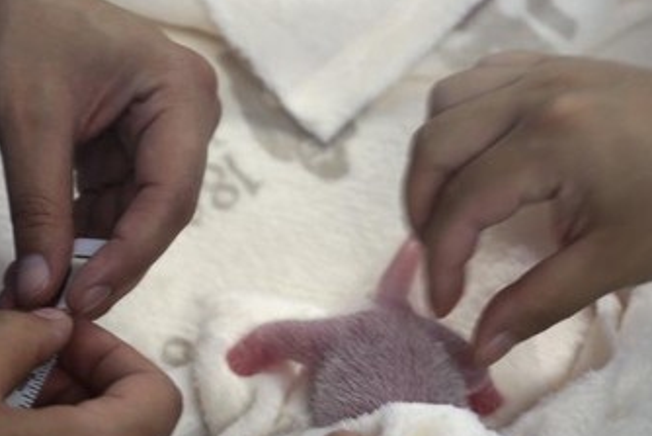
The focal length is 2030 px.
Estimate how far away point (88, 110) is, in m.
0.675
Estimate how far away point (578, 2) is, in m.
0.826
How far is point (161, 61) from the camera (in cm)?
68.2
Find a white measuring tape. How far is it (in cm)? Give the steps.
Location: (45, 368)
Endpoints: (22, 407), (90, 239)
Apparent size = sqrt((90 - 22)^2 + (407 - 239)^2) = 181 px
Physical size ≈ 5.5 cm
Depth = focal length * physical size / apparent size = 2030 * 5.5 / 181 = 61.7 cm
